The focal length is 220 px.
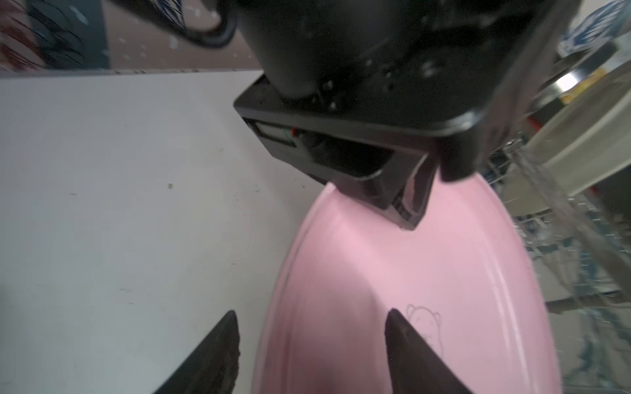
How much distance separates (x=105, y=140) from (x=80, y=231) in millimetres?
132

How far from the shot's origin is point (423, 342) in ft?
0.24

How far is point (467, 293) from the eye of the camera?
0.491 feet

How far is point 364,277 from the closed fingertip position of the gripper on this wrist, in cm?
3.5

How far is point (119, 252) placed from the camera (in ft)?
0.89

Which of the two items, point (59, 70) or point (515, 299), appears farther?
point (59, 70)

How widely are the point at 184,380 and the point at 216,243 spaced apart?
0.30m

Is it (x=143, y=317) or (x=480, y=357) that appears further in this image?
(x=143, y=317)

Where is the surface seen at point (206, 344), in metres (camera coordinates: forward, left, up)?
(0.073, 0.036, -0.047)

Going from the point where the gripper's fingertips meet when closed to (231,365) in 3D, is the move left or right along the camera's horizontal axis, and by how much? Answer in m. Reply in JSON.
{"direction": "left", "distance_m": 0.031}

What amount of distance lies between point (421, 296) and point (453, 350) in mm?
39

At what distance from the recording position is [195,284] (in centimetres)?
29.6

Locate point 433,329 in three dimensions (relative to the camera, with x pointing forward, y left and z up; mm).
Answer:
(133, -71, -77)

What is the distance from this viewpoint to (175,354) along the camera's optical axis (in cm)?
25.4

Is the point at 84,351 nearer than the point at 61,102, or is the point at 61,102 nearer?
the point at 84,351

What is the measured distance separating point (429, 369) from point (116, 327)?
0.32 m

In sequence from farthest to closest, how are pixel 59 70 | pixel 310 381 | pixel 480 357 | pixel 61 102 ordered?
pixel 59 70, pixel 61 102, pixel 480 357, pixel 310 381

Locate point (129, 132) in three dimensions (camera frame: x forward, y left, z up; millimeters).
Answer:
(345, 289, 90)

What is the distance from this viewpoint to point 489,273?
0.515 feet

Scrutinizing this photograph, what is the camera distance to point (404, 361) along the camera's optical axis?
0.251ft

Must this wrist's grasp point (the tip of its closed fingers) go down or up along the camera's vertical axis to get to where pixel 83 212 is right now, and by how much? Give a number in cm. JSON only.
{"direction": "up", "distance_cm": 2.9}

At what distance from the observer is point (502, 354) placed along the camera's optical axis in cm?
14.6

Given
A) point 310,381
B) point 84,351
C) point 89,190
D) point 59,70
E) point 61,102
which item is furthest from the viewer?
point 59,70

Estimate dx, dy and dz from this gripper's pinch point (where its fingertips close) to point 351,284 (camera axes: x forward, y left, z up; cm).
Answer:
(1.5, -1.9, 0.9)

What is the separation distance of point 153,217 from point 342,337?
315 millimetres

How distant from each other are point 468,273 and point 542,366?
0.07 meters

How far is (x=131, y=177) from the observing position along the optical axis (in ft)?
1.04
